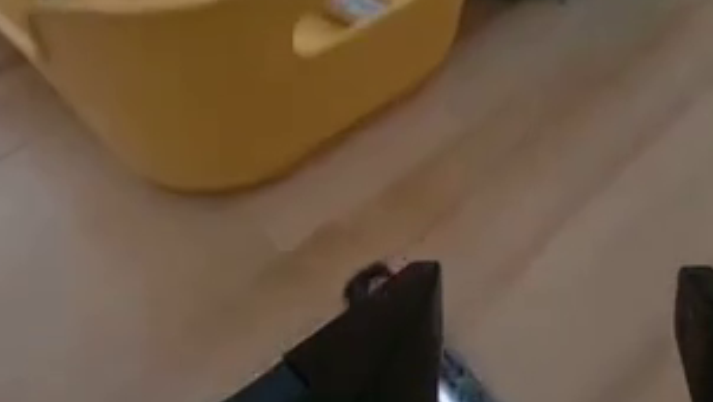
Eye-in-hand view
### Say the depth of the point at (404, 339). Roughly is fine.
about 3 inches

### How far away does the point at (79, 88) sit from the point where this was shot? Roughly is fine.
about 6 inches

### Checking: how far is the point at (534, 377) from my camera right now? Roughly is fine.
about 6 inches

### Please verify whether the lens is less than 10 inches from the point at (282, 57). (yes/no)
yes

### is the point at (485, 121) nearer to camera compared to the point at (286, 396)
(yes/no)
no

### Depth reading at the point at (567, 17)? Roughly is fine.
about 8 inches

